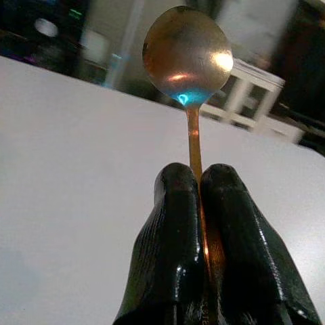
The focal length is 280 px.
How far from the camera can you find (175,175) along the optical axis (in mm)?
86

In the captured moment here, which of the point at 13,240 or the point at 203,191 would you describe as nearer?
the point at 203,191

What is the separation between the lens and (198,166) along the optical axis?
109 mm

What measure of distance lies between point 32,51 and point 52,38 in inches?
3.88

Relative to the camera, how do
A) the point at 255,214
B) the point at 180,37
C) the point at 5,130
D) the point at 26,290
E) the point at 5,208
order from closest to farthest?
the point at 255,214 → the point at 180,37 → the point at 26,290 → the point at 5,208 → the point at 5,130

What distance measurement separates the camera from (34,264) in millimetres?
209

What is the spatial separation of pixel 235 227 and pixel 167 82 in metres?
0.08

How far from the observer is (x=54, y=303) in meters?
0.19

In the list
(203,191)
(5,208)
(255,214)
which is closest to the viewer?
(255,214)

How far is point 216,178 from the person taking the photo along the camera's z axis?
0.09 m

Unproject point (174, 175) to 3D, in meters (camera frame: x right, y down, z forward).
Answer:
(0.004, 0.004, 0.086)

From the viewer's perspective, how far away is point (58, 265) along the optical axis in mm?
214

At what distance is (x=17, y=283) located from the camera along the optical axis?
7.58 inches

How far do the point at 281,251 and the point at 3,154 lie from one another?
331 mm

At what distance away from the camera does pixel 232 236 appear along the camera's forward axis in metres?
0.06

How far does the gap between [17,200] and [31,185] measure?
27mm

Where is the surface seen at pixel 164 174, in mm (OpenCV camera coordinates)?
(1, 4, 91)

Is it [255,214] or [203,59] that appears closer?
[255,214]

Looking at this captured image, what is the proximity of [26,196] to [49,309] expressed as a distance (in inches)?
4.84

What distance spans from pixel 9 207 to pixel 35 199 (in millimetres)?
24

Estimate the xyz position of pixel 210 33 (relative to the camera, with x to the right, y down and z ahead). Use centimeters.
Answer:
(2.2, -6.1, 12.7)

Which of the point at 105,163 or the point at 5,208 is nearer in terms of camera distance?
the point at 5,208

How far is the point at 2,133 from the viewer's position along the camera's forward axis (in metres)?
0.36
